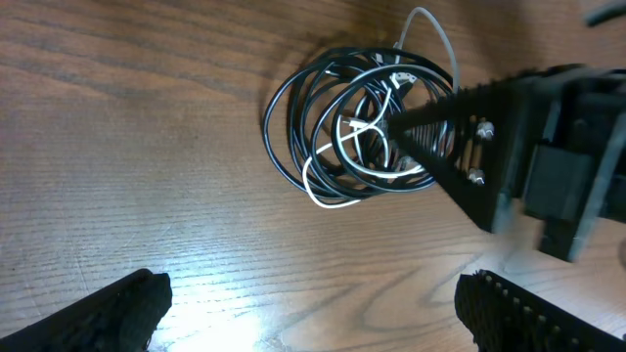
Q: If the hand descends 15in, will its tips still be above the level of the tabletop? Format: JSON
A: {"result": false}
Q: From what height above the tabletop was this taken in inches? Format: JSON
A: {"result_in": 10}
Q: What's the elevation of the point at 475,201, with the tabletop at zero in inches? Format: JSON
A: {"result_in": 6}
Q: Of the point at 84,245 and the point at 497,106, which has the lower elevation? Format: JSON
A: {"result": "point at 84,245"}
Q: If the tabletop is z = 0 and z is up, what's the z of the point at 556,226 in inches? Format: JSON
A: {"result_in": 8}
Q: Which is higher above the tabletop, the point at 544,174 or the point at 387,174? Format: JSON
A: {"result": "point at 544,174"}
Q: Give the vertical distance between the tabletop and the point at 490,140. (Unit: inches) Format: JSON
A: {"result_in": 7}
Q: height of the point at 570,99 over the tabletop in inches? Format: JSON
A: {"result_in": 7}
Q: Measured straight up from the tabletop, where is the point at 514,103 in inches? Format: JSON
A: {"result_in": 7}
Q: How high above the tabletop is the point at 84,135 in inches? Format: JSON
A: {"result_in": 0}
